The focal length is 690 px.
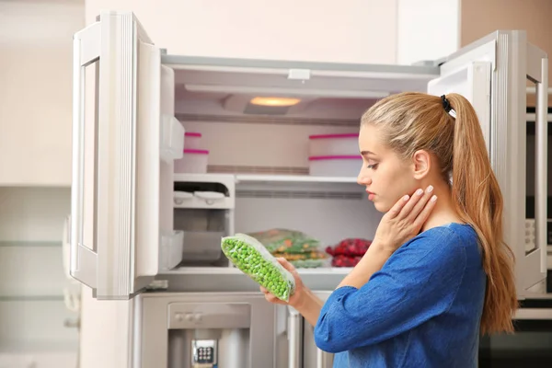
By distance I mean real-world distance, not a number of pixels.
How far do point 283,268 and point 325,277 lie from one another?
620 millimetres

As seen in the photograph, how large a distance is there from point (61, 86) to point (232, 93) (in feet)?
2.10

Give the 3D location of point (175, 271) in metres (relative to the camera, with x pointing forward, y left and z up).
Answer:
(1.76, 0.26, -0.23)

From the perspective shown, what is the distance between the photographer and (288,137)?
90.3 inches

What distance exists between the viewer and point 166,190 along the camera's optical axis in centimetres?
174

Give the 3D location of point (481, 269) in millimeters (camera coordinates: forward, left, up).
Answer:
(1058, -317, -131)

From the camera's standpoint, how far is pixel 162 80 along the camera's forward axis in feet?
5.46

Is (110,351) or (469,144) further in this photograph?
(110,351)

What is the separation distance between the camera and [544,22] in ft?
6.77

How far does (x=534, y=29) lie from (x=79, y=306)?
1.66m

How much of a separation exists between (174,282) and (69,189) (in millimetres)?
672

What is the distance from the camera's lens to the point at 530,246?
4.91ft

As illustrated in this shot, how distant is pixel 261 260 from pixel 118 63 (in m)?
0.55

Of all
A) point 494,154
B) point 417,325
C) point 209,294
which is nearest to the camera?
point 417,325

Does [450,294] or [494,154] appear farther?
[494,154]

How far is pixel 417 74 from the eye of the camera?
174cm

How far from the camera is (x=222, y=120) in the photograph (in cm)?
225

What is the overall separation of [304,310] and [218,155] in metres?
1.10

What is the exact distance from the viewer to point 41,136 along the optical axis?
7.29 feet

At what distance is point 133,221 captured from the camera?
144 cm

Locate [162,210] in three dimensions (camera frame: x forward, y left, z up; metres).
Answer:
(1.72, 0.29, -0.07)

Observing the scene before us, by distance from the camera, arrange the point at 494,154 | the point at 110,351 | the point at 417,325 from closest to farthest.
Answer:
the point at 417,325
the point at 494,154
the point at 110,351

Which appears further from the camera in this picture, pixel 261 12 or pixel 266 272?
pixel 261 12
